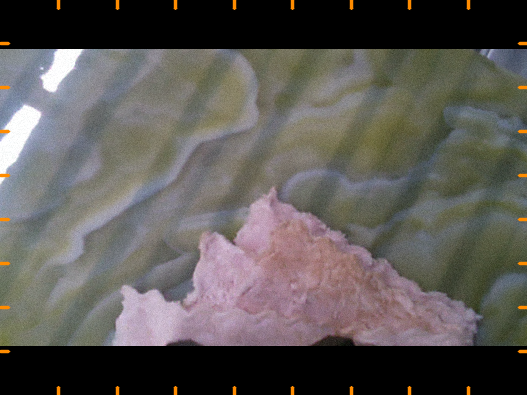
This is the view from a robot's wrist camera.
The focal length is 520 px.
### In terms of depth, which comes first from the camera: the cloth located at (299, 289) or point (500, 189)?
The cloth located at (299, 289).

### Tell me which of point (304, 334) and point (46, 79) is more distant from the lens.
Point (46, 79).

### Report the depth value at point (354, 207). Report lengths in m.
0.27m.

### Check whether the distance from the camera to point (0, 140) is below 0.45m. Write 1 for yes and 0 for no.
1

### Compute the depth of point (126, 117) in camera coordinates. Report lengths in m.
0.27m.

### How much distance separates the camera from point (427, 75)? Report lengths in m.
0.28m.

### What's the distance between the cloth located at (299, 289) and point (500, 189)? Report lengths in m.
0.13m.

